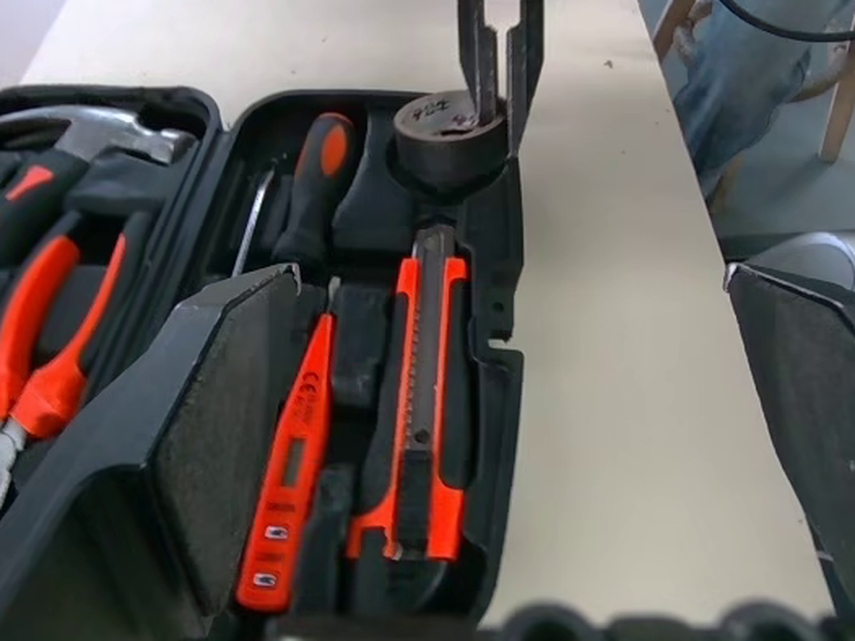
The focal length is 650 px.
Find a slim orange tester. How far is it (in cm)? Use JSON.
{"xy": [286, 464], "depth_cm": 21.7}
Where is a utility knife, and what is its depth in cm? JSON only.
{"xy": [423, 397], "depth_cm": 23.1}
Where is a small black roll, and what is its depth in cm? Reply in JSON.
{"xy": [446, 139], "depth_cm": 27.2}
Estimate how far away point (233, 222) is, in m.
0.280
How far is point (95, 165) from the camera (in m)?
0.294
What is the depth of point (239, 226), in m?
0.280
